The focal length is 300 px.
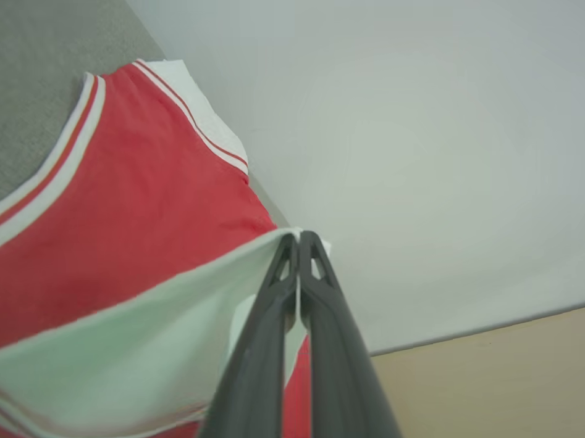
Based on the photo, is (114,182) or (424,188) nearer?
(114,182)

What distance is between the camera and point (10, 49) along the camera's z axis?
0.17m

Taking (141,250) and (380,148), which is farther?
(380,148)

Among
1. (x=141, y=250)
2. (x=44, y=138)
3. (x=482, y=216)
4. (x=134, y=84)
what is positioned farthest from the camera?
(x=482, y=216)

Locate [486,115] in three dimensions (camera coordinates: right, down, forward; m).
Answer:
(0.390, -0.209, 0.593)

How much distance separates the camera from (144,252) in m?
0.21

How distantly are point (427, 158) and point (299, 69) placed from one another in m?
0.34

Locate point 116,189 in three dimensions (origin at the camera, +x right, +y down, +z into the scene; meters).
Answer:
(-0.126, -0.021, 0.214)

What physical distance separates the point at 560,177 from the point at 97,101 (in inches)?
36.84

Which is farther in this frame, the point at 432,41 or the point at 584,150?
the point at 584,150

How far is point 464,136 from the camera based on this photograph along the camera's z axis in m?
0.62

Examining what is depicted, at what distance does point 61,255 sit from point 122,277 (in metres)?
0.04

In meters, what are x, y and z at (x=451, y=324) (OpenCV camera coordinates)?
(0.645, 0.430, 1.173)

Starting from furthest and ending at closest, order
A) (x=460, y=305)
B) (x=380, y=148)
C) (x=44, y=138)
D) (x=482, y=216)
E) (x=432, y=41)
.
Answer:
1. (x=460, y=305)
2. (x=482, y=216)
3. (x=380, y=148)
4. (x=432, y=41)
5. (x=44, y=138)

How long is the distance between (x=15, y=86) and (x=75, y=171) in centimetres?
5.5

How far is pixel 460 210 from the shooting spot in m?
0.76

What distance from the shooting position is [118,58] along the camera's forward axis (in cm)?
27.5

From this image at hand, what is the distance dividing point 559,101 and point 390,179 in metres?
0.36

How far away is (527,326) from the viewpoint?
1104 millimetres

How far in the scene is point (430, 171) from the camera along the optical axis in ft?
2.23

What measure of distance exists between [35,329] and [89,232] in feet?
0.20

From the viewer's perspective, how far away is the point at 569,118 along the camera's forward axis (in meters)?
0.60

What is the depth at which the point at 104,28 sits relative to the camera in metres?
0.27
